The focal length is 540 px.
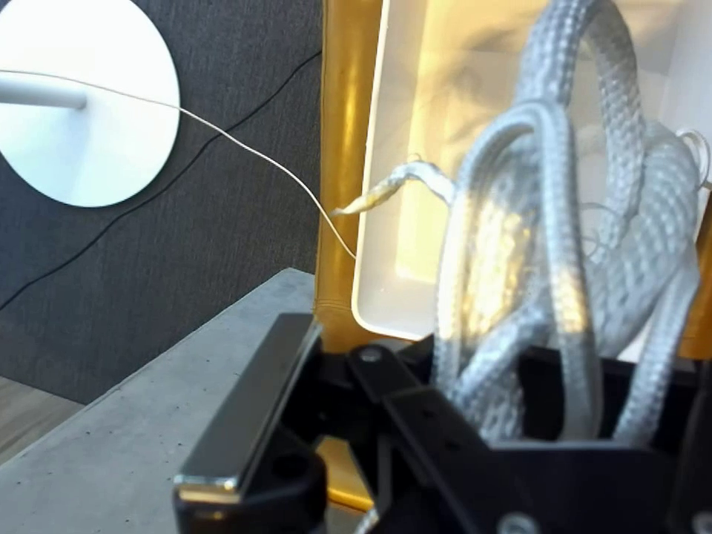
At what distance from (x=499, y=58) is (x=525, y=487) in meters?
0.596

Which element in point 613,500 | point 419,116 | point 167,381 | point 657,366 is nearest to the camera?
point 613,500

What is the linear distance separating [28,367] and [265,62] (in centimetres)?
121.3

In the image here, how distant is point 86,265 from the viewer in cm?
165.5

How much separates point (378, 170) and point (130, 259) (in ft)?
4.186

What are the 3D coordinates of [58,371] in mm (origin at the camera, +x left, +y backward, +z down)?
(919, -1761, 324)

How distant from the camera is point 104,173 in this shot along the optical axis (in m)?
1.557

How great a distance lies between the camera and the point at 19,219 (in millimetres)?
1675

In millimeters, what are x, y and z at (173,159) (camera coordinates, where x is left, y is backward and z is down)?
(494, -1518, -294)

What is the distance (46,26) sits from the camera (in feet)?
4.912

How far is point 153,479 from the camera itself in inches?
25.48

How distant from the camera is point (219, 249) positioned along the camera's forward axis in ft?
5.058

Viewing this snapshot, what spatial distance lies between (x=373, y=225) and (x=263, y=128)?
3.192 feet

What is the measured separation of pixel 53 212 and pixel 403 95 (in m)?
1.413

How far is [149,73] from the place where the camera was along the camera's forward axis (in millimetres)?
1467

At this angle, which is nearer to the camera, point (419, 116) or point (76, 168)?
point (419, 116)

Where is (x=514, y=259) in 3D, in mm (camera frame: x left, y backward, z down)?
(-43, -144, -2)

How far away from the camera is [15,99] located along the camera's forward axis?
1310 millimetres

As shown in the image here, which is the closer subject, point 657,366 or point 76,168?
point 657,366

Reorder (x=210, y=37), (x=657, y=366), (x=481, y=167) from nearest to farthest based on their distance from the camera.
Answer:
(x=657, y=366) → (x=481, y=167) → (x=210, y=37)

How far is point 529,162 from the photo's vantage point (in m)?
0.142

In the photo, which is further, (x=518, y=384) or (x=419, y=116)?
(x=419, y=116)

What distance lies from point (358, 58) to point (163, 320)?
1225 millimetres
